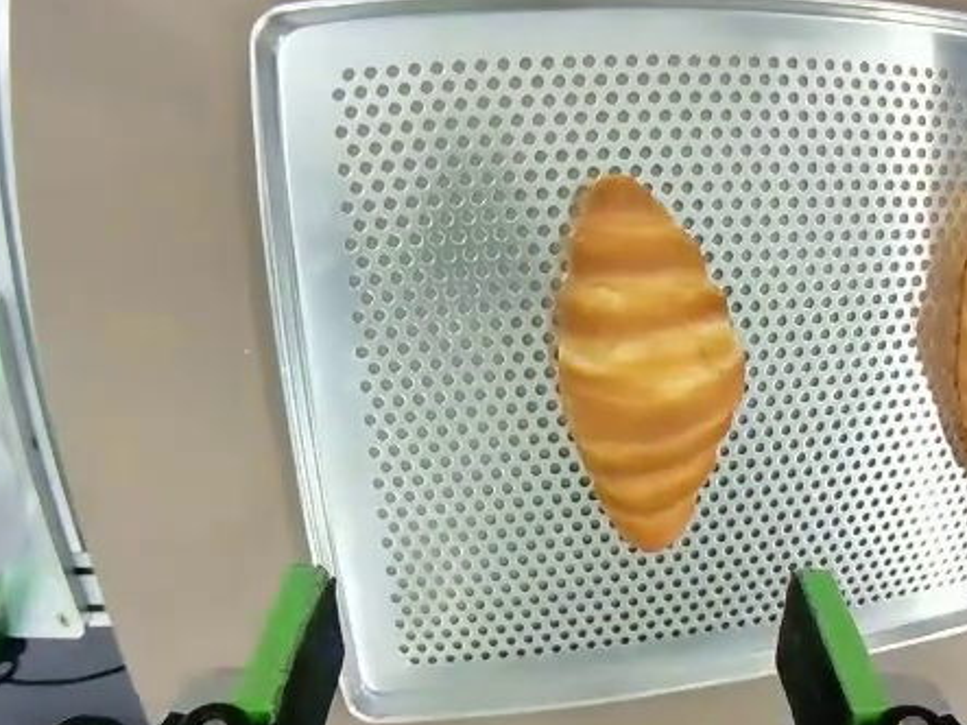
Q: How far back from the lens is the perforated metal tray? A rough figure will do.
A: 30cm
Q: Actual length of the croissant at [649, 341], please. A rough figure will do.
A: 12cm
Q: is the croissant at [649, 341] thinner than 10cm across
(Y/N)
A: Y
